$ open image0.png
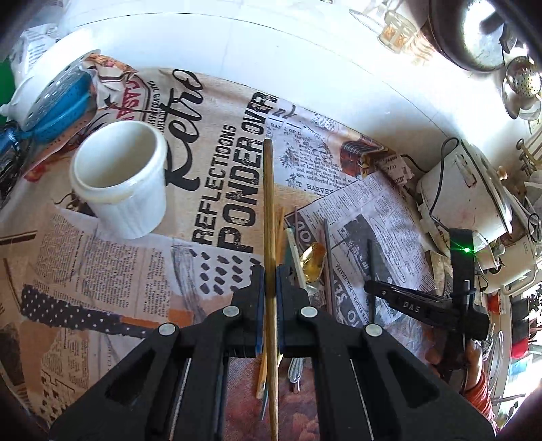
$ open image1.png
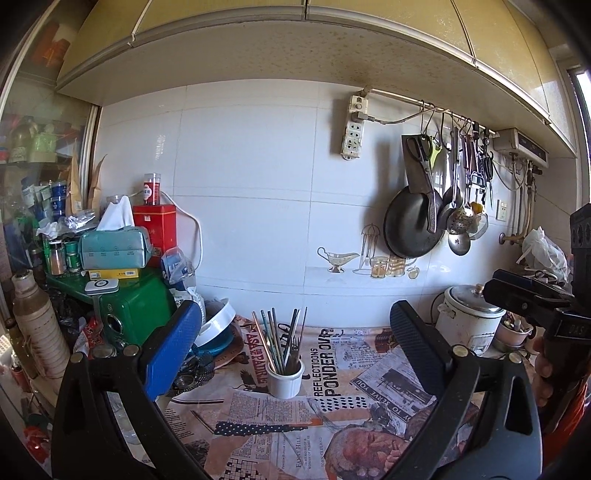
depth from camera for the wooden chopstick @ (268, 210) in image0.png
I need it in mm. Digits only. 135
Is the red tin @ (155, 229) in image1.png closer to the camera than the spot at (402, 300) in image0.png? No.
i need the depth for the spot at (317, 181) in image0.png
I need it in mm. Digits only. 324
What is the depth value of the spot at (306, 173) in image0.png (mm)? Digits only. 323
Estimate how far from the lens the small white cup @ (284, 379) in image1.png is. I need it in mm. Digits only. 436
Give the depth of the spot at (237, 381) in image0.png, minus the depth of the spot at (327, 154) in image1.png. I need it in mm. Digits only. -470
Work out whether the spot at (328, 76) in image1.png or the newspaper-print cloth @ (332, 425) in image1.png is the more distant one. spot at (328, 76) in image1.png
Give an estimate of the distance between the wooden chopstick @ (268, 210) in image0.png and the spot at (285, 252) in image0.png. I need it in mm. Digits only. 113
